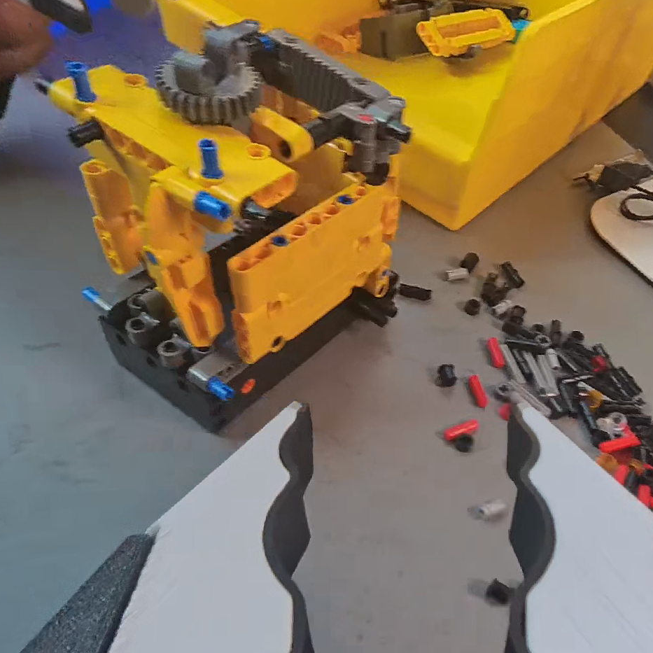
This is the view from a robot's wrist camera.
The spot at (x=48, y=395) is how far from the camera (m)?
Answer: 0.238 m
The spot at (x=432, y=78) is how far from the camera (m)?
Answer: 0.428 m
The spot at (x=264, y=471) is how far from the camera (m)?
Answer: 0.106 m
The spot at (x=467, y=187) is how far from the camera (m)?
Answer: 0.284 m
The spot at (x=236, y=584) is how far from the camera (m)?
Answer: 0.079 m
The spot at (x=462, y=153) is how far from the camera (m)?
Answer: 0.275 m
